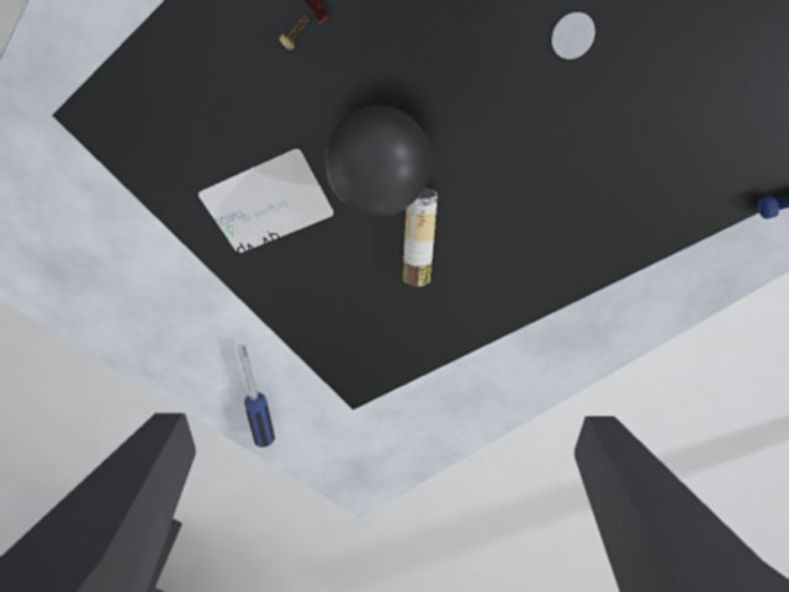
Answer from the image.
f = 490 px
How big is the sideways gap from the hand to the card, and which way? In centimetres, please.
Left by 8.9 centimeters
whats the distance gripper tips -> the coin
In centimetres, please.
Roughly 28.4 centimeters
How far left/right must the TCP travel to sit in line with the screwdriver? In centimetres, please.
Left by 12.5 centimeters
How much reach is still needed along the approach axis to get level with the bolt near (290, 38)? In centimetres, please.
Roughly 26.0 centimeters
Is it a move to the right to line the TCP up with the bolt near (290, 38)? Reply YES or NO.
NO
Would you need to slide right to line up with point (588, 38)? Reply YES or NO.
YES
